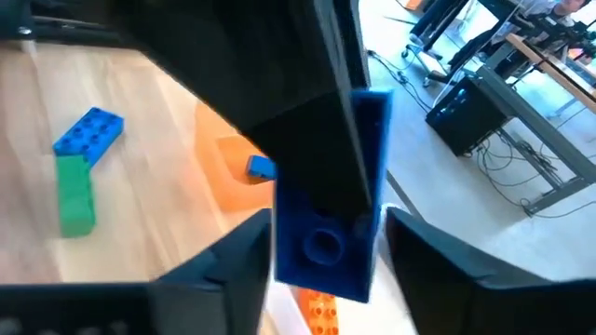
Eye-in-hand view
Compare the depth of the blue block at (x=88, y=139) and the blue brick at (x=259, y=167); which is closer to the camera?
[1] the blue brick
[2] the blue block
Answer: 2
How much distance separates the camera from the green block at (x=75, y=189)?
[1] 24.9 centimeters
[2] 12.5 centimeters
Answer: 1
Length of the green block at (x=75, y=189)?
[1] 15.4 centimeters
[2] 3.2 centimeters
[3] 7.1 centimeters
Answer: 3
